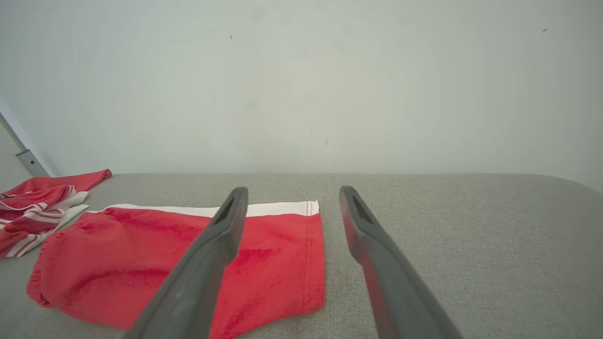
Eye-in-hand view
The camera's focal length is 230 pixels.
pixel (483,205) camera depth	0.297 meters
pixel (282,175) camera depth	0.433 meters
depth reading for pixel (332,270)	0.235 meters
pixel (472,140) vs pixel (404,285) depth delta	0.403 meters
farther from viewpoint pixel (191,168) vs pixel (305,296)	Pixel (191,168)
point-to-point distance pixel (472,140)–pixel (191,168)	0.706 meters
